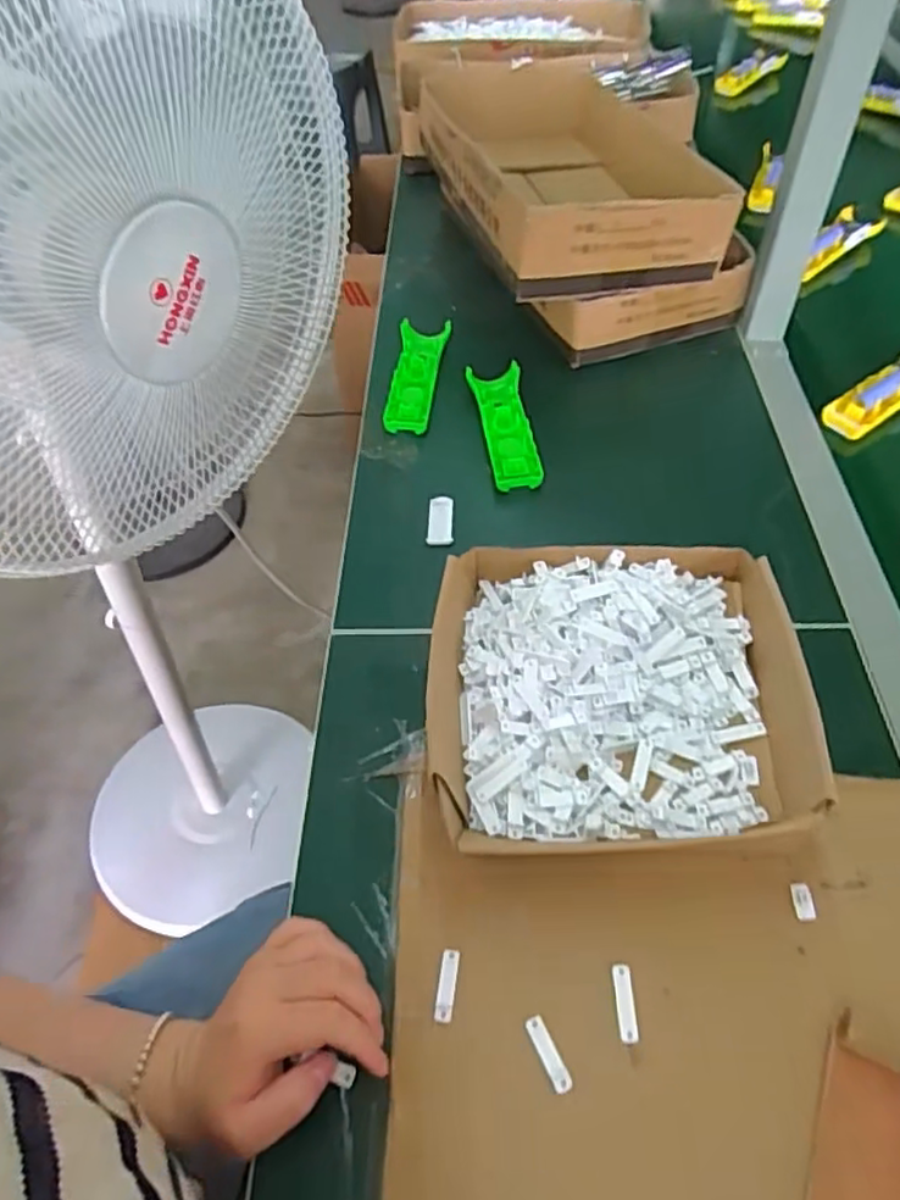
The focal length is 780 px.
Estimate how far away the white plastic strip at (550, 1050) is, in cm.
41.7
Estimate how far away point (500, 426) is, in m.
0.731
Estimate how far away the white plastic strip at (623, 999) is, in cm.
42.8
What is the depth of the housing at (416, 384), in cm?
79.7
